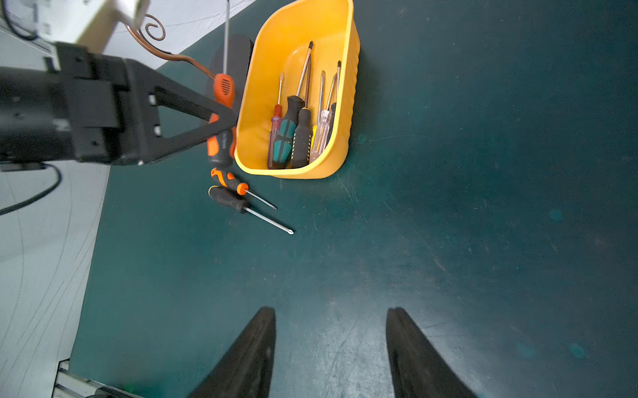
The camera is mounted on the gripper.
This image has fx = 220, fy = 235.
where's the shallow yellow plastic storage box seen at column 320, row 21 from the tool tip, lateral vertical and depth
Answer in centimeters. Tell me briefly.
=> Should be 0.5 cm left, 16.2 cm up and 37.3 cm forward.
